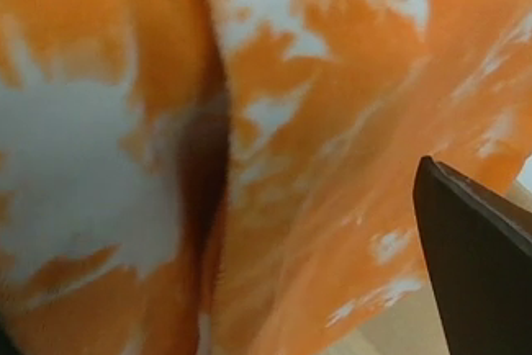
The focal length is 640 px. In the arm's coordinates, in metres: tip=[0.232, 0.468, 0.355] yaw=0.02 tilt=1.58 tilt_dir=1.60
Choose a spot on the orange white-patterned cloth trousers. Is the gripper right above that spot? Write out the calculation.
Orange white-patterned cloth trousers: at (267, 69)
Where the gripper would land: (239, 176)
Offset right in the picture ≈ -0.010 m (measured in the arm's xy plane; from this camera angle, the point appears right of the landing spot)
Offset up in the picture ≈ -0.018 m (measured in the arm's xy plane; from this camera angle, the point appears above the landing spot)
Picture right, in the arm's axes = (cos(yaw), sin(yaw)) = (cos(0.02), sin(0.02)) = (1.000, 0.020)
Picture up, in the arm's axes = (-sin(yaw), cos(yaw)) = (-0.020, 1.000)
Move = offset right × picture right + offset up × picture up = -0.010 × (1.000, 0.020) + (-0.018) × (-0.020, 1.000) = (-0.010, -0.018) m
New position = tip + move = (0.232, 0.468) + (-0.010, -0.018) = (0.222, 0.450) m
Length of the move = √((-0.010)² + (-0.018)²) = 0.021 m
Lined up (within 0.02 m)? 0.021 ≥ 0.02, so no
